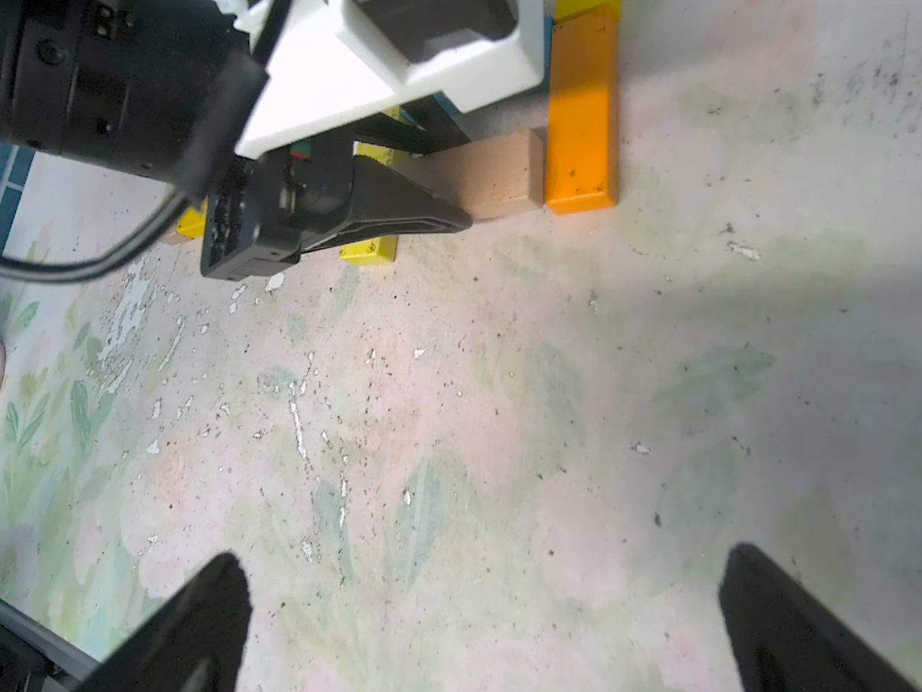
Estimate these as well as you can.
Across, is the orange plank at pixel <584, 38> bigger than 10 millimeters? yes
Figure out the length of the orange plank at pixel <584, 38>. 90 millimeters
